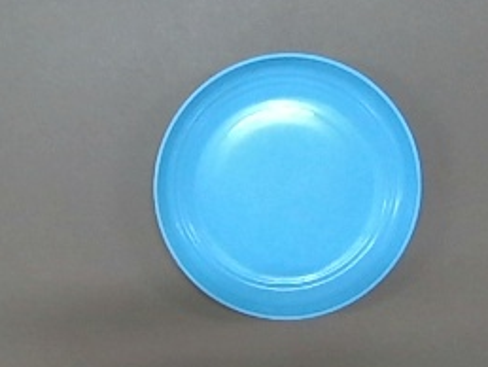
(1) Tell me how wide the blue plate at (286, 178) is.
Solution: 19.6 centimeters wide.
